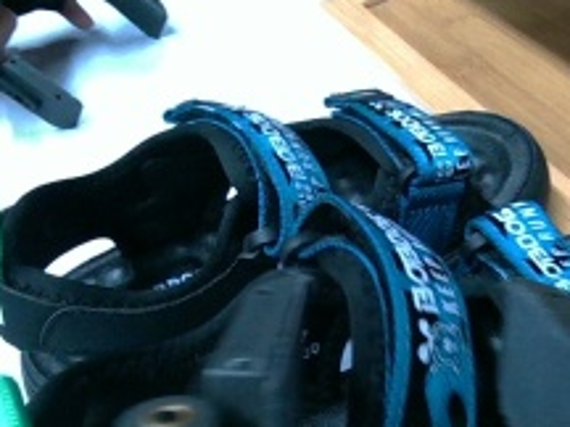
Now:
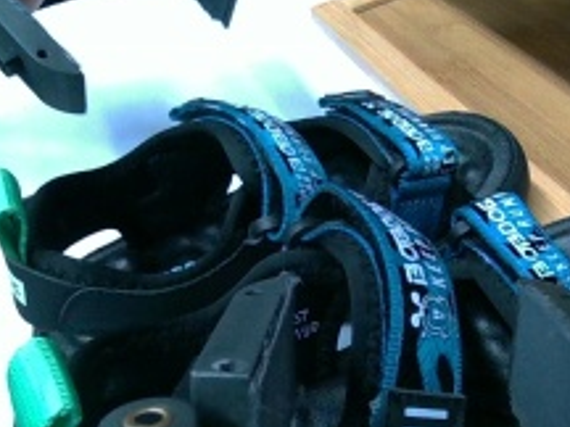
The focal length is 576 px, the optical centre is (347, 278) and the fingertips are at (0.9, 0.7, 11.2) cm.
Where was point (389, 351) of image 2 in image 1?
[393, 388]
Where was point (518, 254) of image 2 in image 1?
[539, 271]
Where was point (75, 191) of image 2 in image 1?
[61, 199]
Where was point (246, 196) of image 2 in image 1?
[241, 206]
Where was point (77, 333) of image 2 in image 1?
[63, 353]
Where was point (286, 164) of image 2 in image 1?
[284, 172]
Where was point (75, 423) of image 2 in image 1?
out of view
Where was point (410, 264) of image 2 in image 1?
[418, 288]
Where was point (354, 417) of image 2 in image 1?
out of view
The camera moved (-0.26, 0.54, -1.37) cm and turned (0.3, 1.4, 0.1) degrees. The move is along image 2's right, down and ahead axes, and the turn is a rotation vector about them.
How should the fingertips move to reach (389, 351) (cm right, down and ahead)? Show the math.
In image 1: (393, 388)
Lens distortion: small
Without the rotation = (393, 388) rotated by (-0.3, -1.4, -0.1) degrees = (379, 391)
Disparity in y = 391 - 351 = 40 px
Pixels from centre = 391 - 278 = 113 px
Depth = (focal length * move down - pixels from centre * move ahead) / disparity = (576 * 0.54 - 113 * (-1.37)) / 40 = (311.04 - (-154.81)) / 40 = 465.85 / 40 = 11.6 cm
Right of the camera = (x - centre x) * depth / focal length = (389 - 347) * 11.6 / 576 = 0.8 cm
Down from the camera = (y - centre y) * depth / focal length = (351 - 278) * 11.6 / 576 = 1.5 cm
From the fingertips = (right, down, depth) - fingertips = (0.8, 1.5, 11.6) - (0.9, 0.7, 11.2) = (-0.1, 0.8, 0.4) cm
Between the fingers? yes
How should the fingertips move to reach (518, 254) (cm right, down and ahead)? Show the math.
In image 1: (539, 271)
Lens distortion: small
Without the rotation = (539, 271) rotated by (-0.3, -1.4, -0.1) degrees = (523, 274)
Disparity in y = 274 - 254 = 20 px
Pixels from centre = 274 - 278 = -4 px
Depth = (focal length * move down - pixels from centre * move ahead) / disparity = (576 * 0.54 - (-4) * (-1.37)) / 20 = (311.04 - 5.48) / 20 = 305.56 / 20 = 15.3 cm
Right of the camera = (x - centre x) * depth / focal length = (518 - 347) * 15.3 / 576 = 4.5 cm
Down from the camera = (y - centre y) * depth / focal length = (254 - 278) * 15.3 / 576 = -0.6 cm
From the fingertips = (right, down, depth) - fingertips = (4.5, -0.6, 15.3) - (0.9, 0.7, 11.2) = (3.6, -1.3, 4.1) cm
Between the fingers? no
